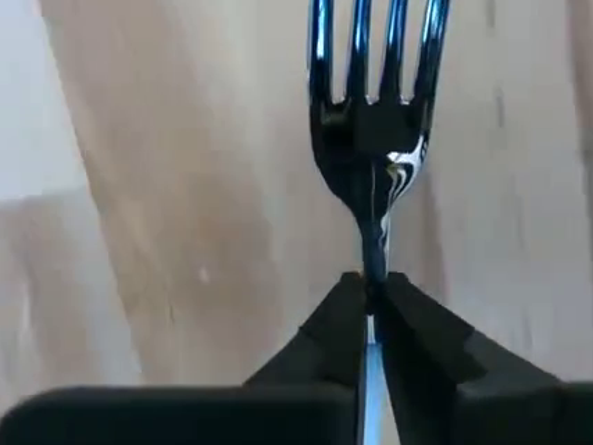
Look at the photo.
Who's closer to the camera, pixel (18, 326) or the fork at (375, 127)? In this photo, of pixel (18, 326) and the fork at (375, 127), the one closer to the camera is the fork at (375, 127).
Between pixel (170, 227) and pixel (357, 156), which is further from where the shot was taken? Ranking pixel (357, 156) and pixel (170, 227) by depth, the farther comes out as pixel (170, 227).
Give the depth of pixel (268, 342) relative to the camera. The range from the camera to pixel (268, 342) is 12.7 cm.
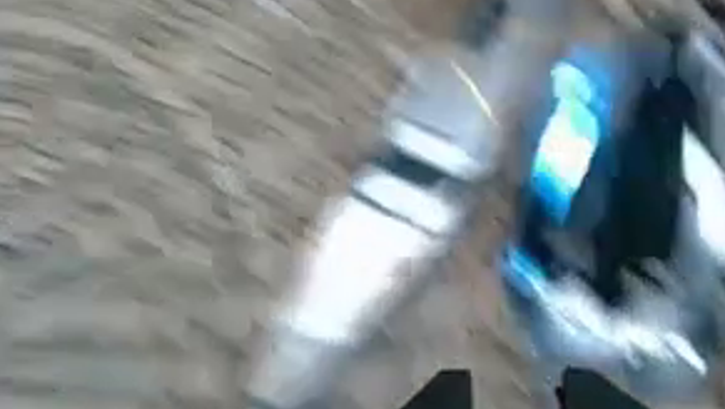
Who's closer to the camera, pixel (442, 352) or pixel (302, 81)? In this photo, of pixel (442, 352) and pixel (302, 81), the one closer to the camera is pixel (442, 352).
Give the depth of the spoon at (399, 193) relative to the camera. The range from the camera to the spoon at (399, 193) is 16.9 cm.
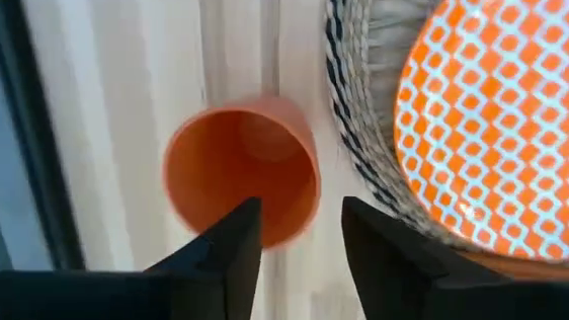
Who's closer to the camera, pixel (107, 43) or the orange cup at (242, 177)? In this photo, of pixel (107, 43) and the orange cup at (242, 177), the one closer to the camera is the orange cup at (242, 177).
Give the depth of pixel (52, 63) relative to the camera. The range from the camera to pixel (52, 63) is 23.1 cm.
